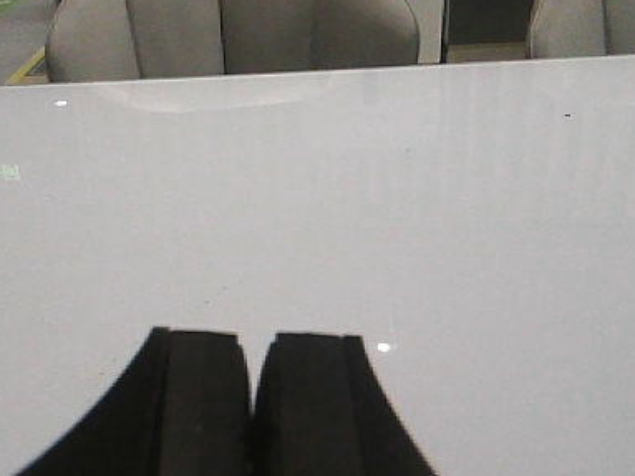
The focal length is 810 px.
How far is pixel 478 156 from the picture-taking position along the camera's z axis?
659mm

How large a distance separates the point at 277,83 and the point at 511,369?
0.508 meters

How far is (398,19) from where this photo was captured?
41.08 inches

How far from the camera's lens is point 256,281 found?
492 mm

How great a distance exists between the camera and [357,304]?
1.536 ft

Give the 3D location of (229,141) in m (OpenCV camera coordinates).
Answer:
(-0.076, -0.084, 0.701)

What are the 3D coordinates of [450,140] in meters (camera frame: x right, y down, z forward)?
(0.111, -0.083, 0.693)

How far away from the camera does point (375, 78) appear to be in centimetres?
85.6

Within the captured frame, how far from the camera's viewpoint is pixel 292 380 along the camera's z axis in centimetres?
10.4

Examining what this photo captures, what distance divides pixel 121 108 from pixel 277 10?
0.389 m

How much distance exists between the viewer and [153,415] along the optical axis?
0.093 m

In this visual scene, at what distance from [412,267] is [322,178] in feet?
0.493

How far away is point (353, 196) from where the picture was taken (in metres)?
0.597

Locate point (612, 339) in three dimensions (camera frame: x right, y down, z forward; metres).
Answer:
(0.152, 0.052, 0.437)

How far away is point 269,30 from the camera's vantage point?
1.113m

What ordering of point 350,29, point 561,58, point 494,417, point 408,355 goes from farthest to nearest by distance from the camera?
point 350,29
point 561,58
point 408,355
point 494,417

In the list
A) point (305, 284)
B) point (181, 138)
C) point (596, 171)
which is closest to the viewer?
point (305, 284)

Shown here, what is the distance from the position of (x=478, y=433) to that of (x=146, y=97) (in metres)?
0.559

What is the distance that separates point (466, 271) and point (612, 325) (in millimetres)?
87

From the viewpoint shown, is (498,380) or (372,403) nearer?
(372,403)

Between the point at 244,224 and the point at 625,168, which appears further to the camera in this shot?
the point at 625,168

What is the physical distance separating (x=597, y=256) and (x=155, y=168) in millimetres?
340

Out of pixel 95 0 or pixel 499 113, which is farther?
pixel 95 0
